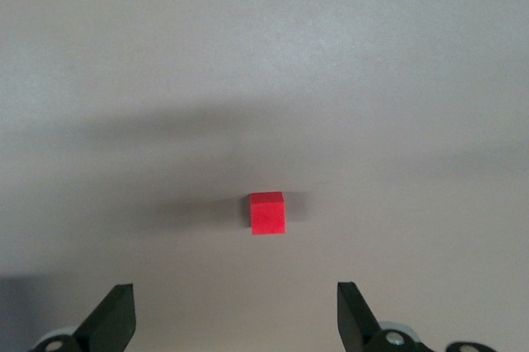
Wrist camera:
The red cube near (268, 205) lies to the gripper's right.
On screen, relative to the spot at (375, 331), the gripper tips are higher.
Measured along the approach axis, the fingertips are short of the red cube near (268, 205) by 187 millimetres.
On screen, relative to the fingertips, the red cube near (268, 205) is higher.
